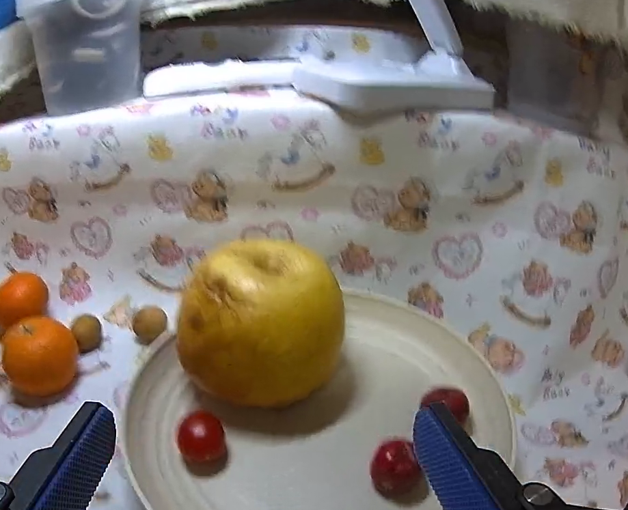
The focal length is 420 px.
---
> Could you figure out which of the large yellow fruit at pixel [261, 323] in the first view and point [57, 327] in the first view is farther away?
Point [57, 327] in the first view.
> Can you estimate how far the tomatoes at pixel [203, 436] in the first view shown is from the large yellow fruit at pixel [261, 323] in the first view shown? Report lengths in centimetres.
5.9cm.
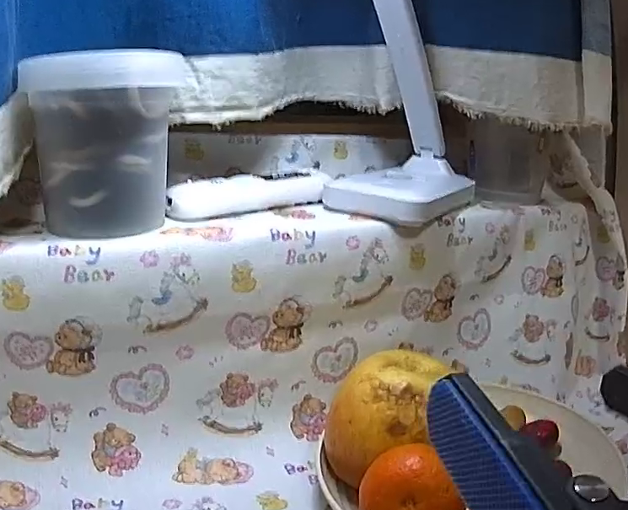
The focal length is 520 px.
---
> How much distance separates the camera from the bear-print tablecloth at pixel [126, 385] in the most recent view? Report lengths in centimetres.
28.9cm.
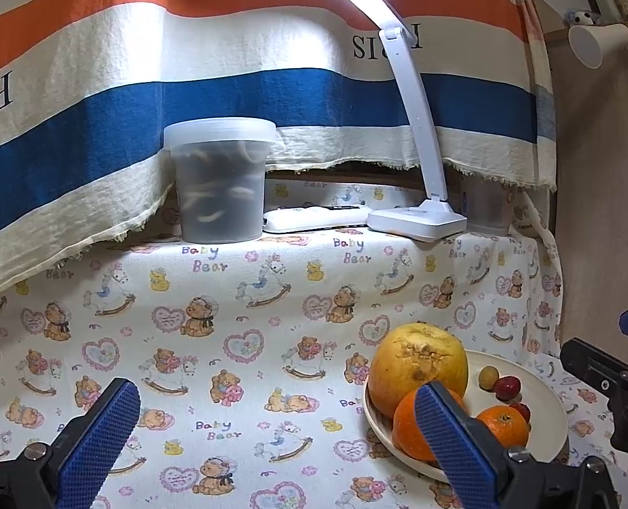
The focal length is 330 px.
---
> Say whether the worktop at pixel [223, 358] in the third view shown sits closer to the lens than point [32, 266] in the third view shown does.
No.
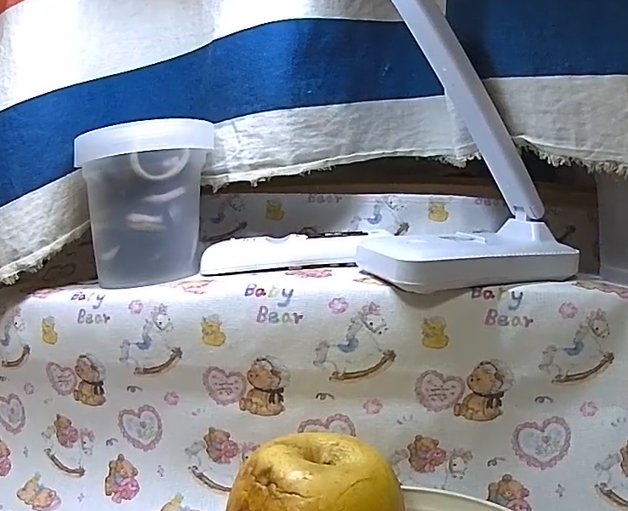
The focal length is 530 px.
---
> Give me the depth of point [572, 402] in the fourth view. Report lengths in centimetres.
27.4cm.
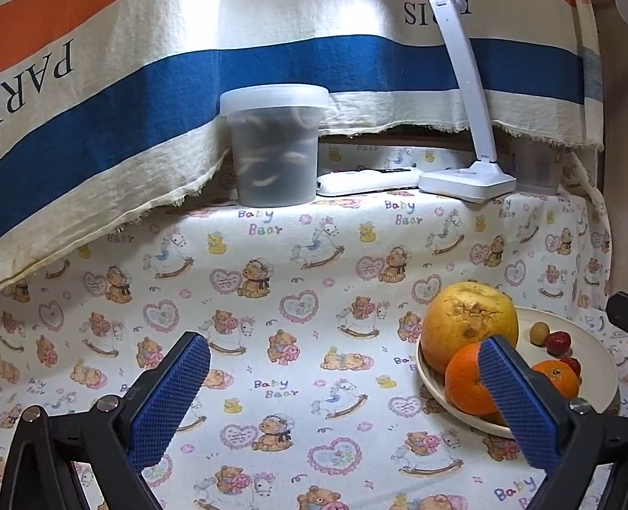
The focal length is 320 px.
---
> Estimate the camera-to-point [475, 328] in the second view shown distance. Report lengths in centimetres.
41.2cm.
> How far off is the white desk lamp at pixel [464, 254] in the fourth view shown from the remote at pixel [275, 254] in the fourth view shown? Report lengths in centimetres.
13.2cm.
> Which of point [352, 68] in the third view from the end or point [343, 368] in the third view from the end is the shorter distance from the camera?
Point [343, 368] in the third view from the end.
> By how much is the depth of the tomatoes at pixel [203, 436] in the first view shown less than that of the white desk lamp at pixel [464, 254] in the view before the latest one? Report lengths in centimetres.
11.1cm.
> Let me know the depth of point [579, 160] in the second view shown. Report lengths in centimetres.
46.5cm.
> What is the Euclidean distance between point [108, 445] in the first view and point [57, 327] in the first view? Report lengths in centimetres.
15.4cm.
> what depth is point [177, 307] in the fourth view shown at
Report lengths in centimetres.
31.7cm.
